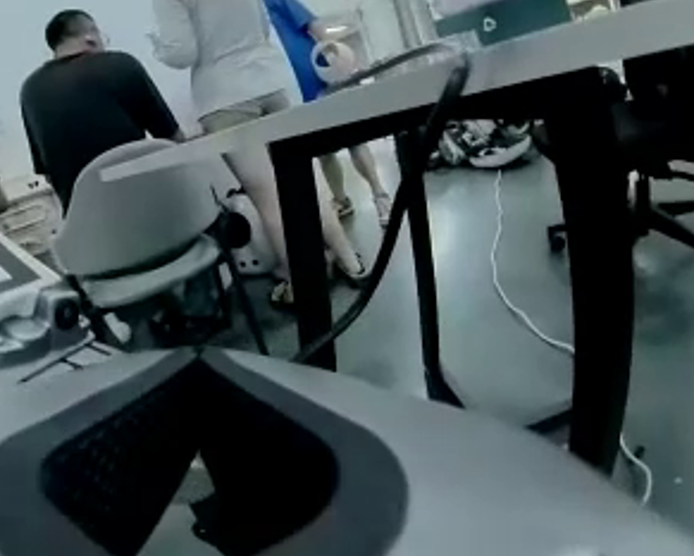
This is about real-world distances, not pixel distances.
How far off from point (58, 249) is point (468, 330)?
114.8 cm

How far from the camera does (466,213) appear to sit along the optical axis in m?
1.836

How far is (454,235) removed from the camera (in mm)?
1686

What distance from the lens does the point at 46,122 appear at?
685mm

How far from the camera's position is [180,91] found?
1.861m

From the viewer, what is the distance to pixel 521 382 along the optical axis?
3.075 ft

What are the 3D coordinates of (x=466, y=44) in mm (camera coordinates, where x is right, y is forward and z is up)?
(155, 374, 253)

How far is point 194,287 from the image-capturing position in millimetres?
1288

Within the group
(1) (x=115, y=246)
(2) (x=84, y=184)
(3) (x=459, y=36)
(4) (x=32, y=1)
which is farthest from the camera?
(4) (x=32, y=1)

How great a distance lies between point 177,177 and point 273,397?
795mm

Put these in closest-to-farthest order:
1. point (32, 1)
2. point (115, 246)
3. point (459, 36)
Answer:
1. point (459, 36)
2. point (115, 246)
3. point (32, 1)

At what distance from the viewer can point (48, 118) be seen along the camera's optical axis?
682mm

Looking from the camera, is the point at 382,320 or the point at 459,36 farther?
the point at 382,320

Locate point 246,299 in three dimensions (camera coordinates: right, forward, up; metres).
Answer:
(-0.296, 1.091, -0.073)

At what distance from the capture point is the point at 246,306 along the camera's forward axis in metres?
1.098

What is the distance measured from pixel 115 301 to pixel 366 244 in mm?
1239

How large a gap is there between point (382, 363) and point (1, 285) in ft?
3.441

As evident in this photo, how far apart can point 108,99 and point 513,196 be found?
186.5 centimetres

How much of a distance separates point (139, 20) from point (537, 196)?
2.489 m

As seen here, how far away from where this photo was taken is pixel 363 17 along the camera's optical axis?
0.623 metres

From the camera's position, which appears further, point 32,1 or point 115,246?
point 32,1

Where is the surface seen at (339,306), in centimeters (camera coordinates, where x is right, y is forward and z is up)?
(-2.4, 138.8, -10.5)

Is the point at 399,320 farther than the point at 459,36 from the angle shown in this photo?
Yes
